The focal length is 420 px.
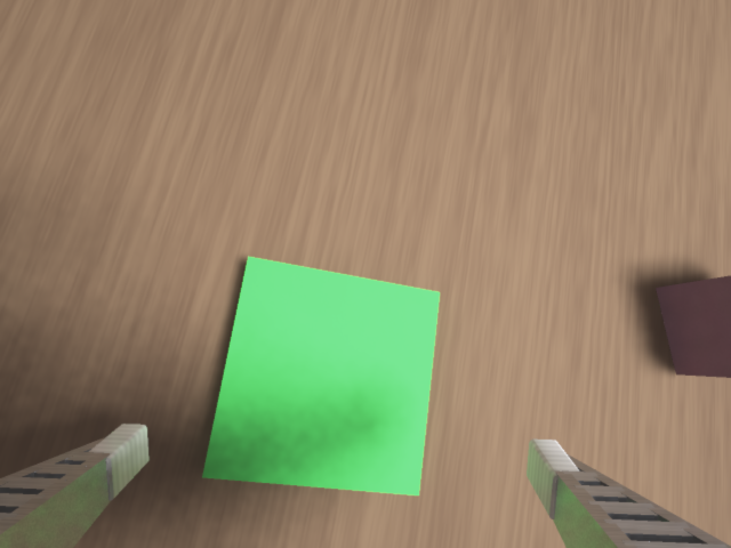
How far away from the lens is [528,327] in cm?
18.4

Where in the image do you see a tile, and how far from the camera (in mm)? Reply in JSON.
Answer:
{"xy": [324, 381], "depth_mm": 152}

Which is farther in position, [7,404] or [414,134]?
[414,134]

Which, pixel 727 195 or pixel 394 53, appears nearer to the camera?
pixel 394 53

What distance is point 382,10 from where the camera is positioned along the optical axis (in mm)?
196

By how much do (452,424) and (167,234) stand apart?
13.4 cm

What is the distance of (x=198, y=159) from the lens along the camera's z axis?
16.4 cm

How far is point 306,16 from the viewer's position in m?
0.19

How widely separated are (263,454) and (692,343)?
19.1cm

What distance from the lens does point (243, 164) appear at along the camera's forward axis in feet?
0.55

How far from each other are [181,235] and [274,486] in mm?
99

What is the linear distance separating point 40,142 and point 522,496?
230 mm

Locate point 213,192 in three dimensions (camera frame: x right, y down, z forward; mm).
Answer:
(-60, -32, 163)

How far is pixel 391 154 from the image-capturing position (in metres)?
0.18

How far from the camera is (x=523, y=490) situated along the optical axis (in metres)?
0.17

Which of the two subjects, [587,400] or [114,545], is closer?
[114,545]

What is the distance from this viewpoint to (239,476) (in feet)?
0.46

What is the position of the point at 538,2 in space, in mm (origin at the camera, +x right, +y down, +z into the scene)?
(92, -144, 220)
